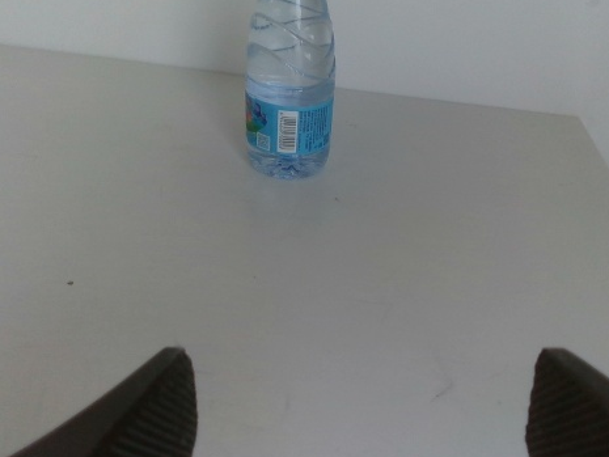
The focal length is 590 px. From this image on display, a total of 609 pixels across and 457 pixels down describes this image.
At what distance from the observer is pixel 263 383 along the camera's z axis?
28.9 cm

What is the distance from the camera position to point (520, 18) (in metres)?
0.55

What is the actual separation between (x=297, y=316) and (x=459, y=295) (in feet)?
0.33

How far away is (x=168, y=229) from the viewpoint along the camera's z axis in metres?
0.39

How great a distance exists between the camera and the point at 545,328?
33.4 centimetres

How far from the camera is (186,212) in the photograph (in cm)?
41.0

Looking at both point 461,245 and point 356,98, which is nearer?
point 461,245

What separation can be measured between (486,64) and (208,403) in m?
0.45

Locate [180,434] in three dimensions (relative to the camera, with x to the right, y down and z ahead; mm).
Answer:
(-23, 37, 109)

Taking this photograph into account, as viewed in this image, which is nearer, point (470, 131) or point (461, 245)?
point (461, 245)

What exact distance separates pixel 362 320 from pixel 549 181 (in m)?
0.25

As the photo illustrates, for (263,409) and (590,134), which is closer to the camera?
(263,409)

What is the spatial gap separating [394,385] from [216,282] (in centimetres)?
12.2

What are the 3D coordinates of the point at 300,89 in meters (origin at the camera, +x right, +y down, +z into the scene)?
(-0.003, -0.095, 0.406)

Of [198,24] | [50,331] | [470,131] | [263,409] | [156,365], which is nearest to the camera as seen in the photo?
[156,365]

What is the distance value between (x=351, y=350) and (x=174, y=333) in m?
0.09

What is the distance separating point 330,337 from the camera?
0.32 m

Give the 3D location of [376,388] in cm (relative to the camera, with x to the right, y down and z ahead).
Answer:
(3.5, 7.9, 29.0)

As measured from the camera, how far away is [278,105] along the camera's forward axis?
40.8 cm

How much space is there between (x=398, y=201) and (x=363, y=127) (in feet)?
0.42

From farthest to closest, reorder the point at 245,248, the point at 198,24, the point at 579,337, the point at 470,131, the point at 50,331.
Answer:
the point at 198,24 > the point at 470,131 > the point at 245,248 > the point at 579,337 > the point at 50,331

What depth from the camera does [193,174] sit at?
454 millimetres

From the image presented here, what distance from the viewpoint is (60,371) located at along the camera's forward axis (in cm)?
28.8
